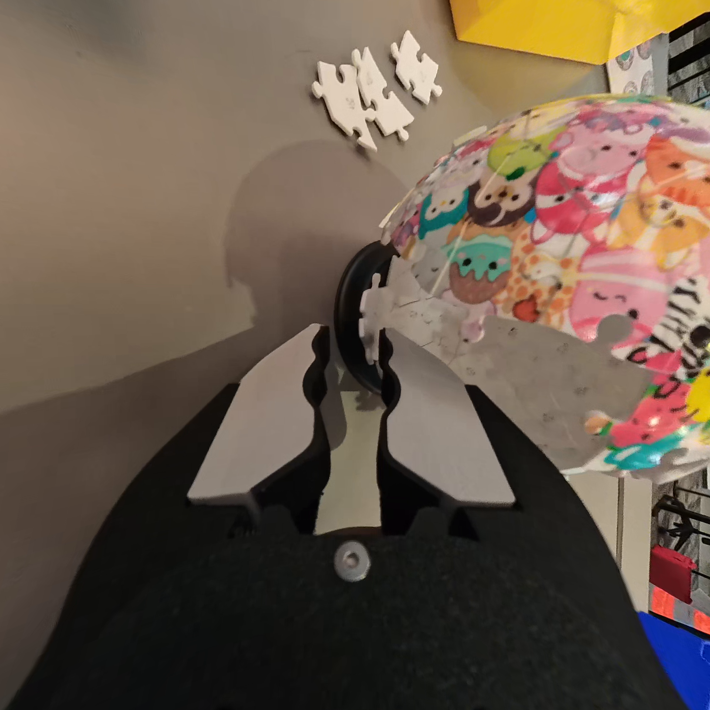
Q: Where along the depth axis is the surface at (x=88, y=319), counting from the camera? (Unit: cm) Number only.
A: 9.7
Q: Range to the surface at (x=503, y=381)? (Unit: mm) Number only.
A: 77
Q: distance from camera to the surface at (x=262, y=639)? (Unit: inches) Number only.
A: 1.6
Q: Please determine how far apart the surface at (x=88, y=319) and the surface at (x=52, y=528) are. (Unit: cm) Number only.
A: 6.7
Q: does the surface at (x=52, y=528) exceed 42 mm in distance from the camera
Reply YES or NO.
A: YES
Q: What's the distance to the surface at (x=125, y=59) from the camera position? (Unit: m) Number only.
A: 0.101
